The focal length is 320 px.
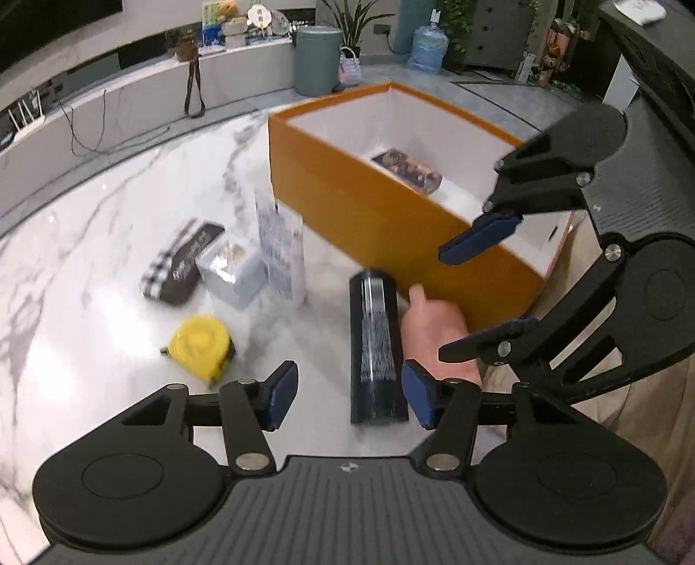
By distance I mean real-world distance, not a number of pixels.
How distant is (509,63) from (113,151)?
354.5cm

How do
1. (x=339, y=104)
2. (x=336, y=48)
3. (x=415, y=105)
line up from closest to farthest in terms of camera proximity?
(x=339, y=104), (x=415, y=105), (x=336, y=48)

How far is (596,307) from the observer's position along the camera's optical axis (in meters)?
0.09

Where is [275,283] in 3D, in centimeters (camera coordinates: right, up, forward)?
(-6.2, 0.6, 26.9)

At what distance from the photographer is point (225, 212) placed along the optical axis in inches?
14.20

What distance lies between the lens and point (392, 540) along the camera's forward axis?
0.125 ft

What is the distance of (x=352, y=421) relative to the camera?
226 mm

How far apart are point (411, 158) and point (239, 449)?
43.1cm

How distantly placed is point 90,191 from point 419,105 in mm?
516

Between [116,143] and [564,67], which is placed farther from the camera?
[564,67]

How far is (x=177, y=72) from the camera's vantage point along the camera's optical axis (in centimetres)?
113.9

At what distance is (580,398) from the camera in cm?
8.5

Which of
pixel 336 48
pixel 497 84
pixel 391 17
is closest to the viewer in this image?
pixel 336 48

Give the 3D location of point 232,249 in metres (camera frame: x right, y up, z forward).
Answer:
(-0.101, 0.035, 0.267)

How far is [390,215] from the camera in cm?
25.6

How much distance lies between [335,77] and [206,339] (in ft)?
5.79

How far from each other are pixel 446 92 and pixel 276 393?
2.34 metres

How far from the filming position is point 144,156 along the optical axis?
43.2cm

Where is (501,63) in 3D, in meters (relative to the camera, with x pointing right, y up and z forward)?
(1.530, 2.272, 2.397)

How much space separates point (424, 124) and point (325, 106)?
0.476ft

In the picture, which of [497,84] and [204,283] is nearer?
[204,283]

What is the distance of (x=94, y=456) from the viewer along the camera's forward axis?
0.05m

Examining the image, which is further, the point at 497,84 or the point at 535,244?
the point at 497,84
